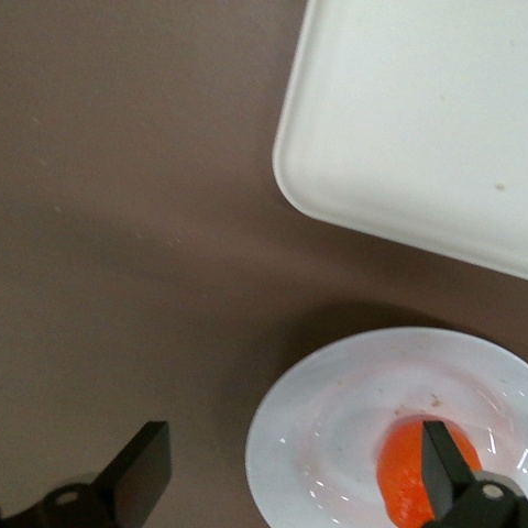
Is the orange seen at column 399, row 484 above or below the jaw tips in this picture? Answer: Below
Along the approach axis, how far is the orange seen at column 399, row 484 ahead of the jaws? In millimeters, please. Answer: 112 mm
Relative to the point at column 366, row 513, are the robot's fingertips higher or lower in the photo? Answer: Higher
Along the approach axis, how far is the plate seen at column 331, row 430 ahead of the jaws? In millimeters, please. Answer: 149 mm
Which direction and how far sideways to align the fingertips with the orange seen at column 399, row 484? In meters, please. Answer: 0.061 m to the right
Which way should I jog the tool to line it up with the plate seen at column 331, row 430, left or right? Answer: Right
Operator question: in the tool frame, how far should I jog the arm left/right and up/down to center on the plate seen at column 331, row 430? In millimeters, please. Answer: 16 mm to the right, 73 mm down
